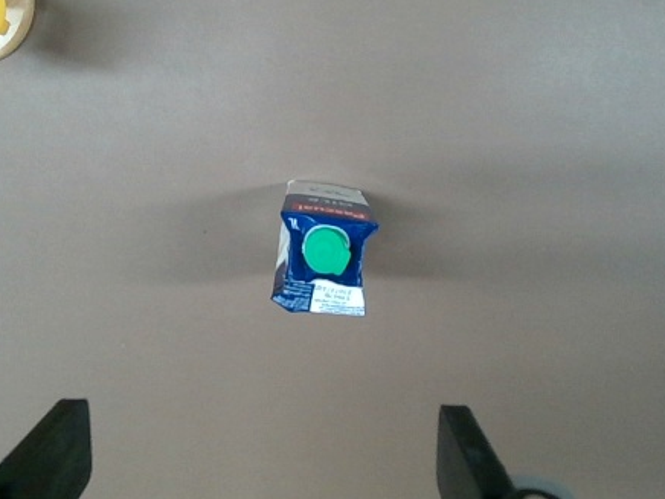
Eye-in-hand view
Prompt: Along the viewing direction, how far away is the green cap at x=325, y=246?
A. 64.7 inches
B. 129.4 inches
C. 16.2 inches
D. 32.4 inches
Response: C. 16.2 inches

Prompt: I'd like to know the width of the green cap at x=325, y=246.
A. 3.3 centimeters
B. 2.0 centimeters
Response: A. 3.3 centimeters

